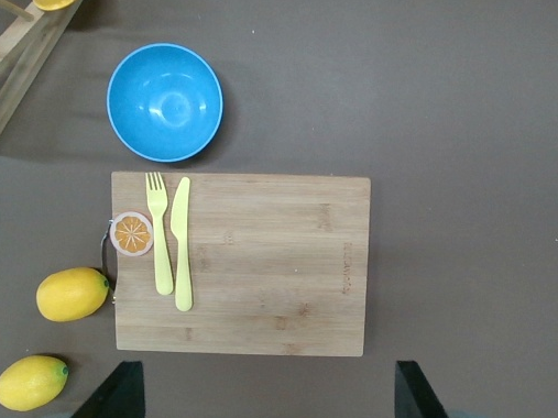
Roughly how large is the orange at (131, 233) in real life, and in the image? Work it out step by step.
Actual size: about 5.7 cm
Opposite edges: (131, 211), (131, 255)
Apparent size = 255 - 211 = 44 px
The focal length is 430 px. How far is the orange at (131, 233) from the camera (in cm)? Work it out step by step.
Distance = focal length * actual size / apparent size = 430 * 5.7 / 44 = 55.7 cm
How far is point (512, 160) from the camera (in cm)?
54.7
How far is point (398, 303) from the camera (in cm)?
56.8
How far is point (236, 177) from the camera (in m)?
0.539
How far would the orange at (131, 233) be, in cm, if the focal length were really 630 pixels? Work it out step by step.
Distance = focal length * actual size / apparent size = 630 * 5.7 / 44 = 81.6 cm
